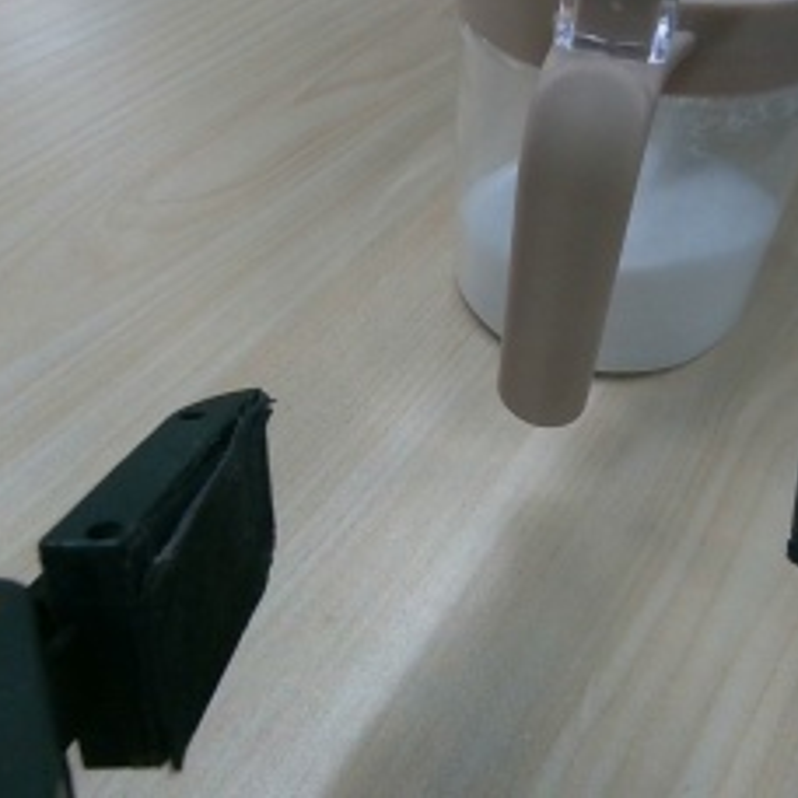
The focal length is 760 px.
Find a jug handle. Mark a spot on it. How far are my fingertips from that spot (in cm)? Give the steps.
Where the fingertips would meet: pixel (541, 429), depth: about 11.4 cm
Jug handle: pixel (593, 106), depth: about 11.0 cm
Forward = object depth - fingertip depth = 11.0 - 11.4 = -0.4 cm
Right of the fingertips: about 0.7 cm
Down from the fingertips: about -4.7 cm
Total distance = sqrt(forward^2 + right^2 + down^2) = sqrt((-0.4)^2 + 0.7^2 + (-4.7)^2) = 4.8 cm
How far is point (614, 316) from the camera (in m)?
0.174
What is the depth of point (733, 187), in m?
0.151
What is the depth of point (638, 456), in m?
0.176
